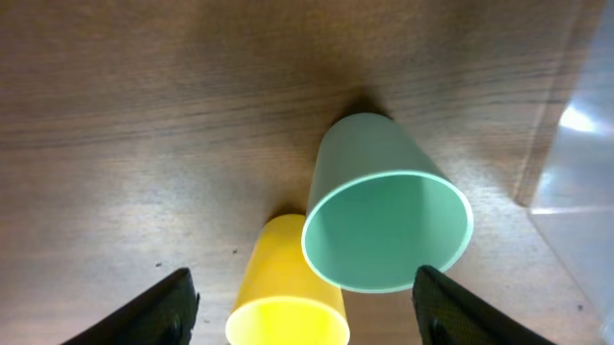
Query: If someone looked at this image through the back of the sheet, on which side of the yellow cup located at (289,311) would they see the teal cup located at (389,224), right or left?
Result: Left
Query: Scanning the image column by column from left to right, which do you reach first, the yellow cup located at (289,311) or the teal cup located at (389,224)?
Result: The yellow cup
